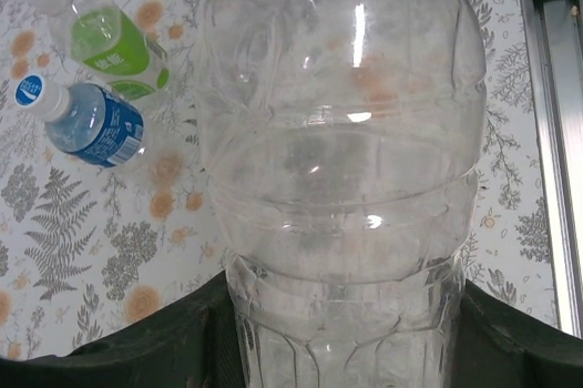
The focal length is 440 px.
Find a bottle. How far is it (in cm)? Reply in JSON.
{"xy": [90, 29], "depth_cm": 38.5}
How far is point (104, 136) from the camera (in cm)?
36.0
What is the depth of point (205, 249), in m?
0.43
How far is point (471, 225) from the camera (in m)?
0.36
